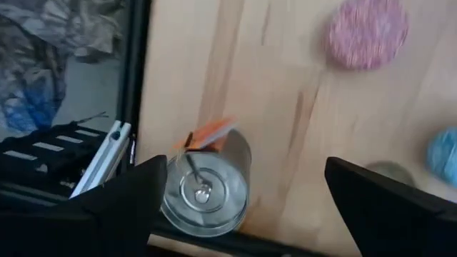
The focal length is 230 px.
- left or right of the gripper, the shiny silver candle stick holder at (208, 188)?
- Left.
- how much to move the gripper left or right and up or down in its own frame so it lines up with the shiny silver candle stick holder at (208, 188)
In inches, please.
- 1 in left / 2 in down.
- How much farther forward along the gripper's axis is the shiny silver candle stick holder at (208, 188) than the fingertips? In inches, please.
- 2 in.
